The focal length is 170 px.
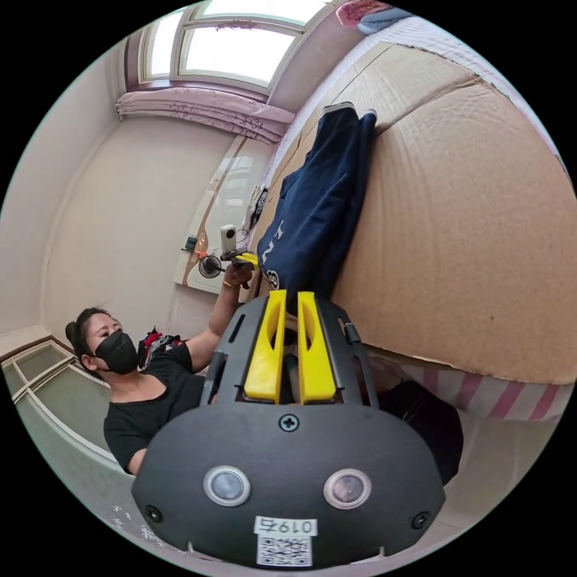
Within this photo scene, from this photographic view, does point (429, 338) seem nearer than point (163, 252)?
Yes

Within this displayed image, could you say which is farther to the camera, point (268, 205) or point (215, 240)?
point (215, 240)

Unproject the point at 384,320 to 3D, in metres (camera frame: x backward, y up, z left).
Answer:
(-0.378, -0.052, -0.238)

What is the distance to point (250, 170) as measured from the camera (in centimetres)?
500.5

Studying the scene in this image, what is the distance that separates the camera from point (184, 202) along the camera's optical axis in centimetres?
447.2

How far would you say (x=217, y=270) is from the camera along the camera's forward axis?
393.6cm

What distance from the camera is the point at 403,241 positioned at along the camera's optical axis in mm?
348

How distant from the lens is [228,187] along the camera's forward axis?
189.55 inches

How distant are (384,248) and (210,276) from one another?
13.575ft

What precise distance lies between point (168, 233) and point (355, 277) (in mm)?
6074

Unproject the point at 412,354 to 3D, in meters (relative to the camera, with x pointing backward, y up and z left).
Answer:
(-0.287, -0.116, -0.260)

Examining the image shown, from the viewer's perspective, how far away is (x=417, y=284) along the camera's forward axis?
0.999 feet

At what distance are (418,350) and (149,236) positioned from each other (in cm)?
657.5

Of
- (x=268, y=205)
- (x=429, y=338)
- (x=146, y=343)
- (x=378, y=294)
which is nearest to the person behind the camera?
(x=429, y=338)

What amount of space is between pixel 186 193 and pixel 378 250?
6.498 meters

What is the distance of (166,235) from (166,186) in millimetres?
1882

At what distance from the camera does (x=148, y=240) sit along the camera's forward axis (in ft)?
13.651

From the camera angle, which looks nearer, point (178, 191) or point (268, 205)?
point (268, 205)

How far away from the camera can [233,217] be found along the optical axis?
4885 mm

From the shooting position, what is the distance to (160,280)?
4513mm

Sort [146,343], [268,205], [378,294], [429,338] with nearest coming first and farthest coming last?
1. [429,338]
2. [378,294]
3. [268,205]
4. [146,343]

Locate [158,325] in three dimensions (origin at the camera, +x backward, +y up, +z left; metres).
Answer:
(-4.600, -0.877, 4.352)

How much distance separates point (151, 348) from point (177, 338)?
0.939 m
